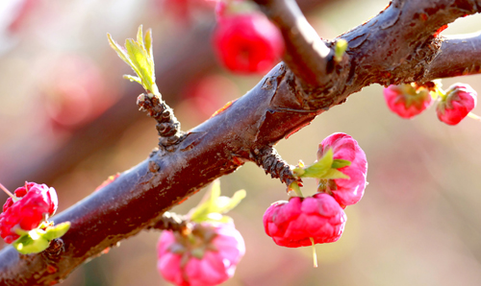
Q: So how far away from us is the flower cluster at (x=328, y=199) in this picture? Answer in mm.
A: approx. 146 millimeters
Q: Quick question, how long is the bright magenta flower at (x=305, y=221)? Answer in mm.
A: approx. 20 millimeters
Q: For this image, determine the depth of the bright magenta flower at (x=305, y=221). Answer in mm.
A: approx. 143 millimeters
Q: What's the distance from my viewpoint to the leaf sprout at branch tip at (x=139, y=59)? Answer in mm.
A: approx. 152 millimeters
